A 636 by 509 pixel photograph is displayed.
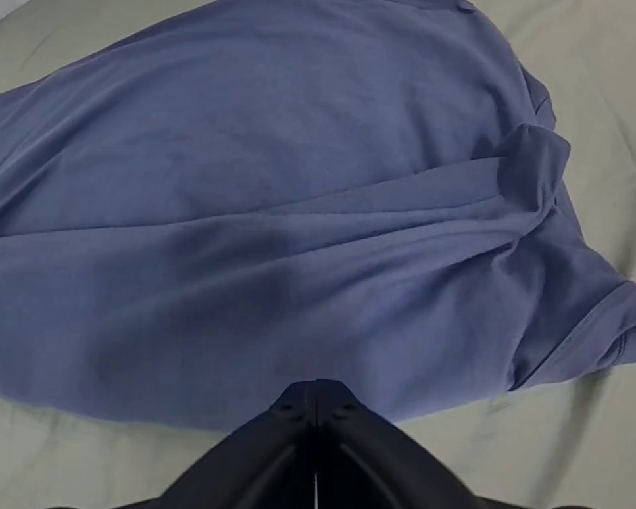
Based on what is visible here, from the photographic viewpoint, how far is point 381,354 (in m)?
0.16

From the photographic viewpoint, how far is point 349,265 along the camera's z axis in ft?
0.57

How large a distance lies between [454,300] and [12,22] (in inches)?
43.76

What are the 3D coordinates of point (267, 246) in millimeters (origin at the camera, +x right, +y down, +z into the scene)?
(-26, -4, 187)

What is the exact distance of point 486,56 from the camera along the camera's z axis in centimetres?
23.0

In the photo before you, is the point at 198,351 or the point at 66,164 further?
the point at 66,164

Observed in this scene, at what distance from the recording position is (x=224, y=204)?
21.2 cm

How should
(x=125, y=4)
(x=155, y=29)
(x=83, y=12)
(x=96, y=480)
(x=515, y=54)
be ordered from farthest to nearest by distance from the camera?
(x=83, y=12)
(x=125, y=4)
(x=155, y=29)
(x=515, y=54)
(x=96, y=480)

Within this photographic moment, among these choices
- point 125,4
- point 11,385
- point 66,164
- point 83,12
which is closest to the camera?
point 11,385

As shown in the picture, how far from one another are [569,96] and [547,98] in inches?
0.85

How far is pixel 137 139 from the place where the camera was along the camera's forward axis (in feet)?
0.84

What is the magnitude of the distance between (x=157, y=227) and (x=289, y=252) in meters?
0.09

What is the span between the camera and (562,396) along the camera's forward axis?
14.0 cm

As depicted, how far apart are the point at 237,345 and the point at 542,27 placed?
0.35 m

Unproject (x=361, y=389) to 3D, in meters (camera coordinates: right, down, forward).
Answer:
(0.019, 0.058, 0.153)

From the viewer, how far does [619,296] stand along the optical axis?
0.14 m

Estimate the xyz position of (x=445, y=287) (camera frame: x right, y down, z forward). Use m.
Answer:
(0.058, 0.016, 0.165)

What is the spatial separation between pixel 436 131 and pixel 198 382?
194 mm

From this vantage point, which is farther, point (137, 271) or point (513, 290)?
point (137, 271)

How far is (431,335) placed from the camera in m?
0.16

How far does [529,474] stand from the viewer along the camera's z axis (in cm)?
12.8

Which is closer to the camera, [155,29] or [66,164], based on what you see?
[66,164]

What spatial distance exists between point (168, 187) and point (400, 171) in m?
0.15
